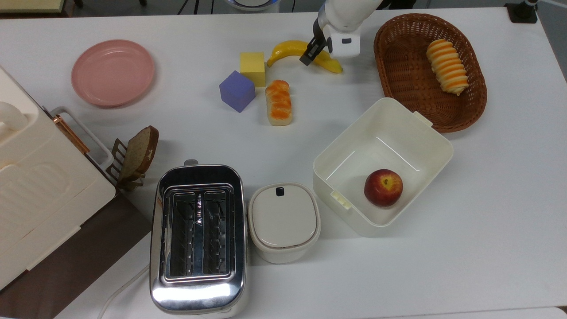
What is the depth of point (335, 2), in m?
0.757
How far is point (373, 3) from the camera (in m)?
0.715
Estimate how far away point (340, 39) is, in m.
0.827
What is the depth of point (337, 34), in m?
0.823
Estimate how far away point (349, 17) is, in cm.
75.8
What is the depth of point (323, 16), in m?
0.824
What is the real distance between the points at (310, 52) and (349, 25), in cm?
14.8
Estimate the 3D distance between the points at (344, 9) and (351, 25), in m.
0.057
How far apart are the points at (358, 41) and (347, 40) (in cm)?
2.6
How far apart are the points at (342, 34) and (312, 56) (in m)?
0.114
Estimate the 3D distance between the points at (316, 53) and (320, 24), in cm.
12.0
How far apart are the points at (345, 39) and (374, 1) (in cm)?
12.5
